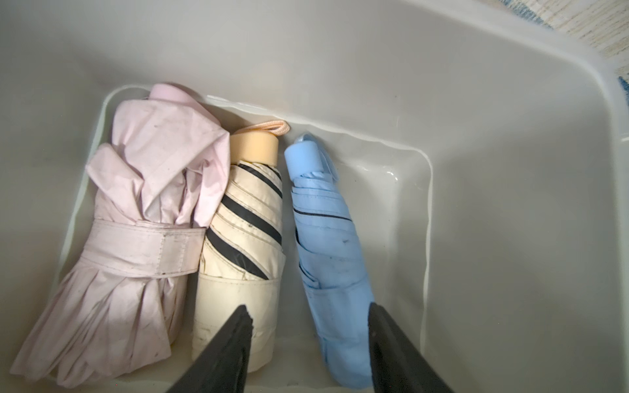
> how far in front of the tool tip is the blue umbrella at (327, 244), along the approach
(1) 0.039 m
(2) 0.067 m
(2)
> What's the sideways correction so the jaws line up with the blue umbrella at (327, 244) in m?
Right by 0.011 m
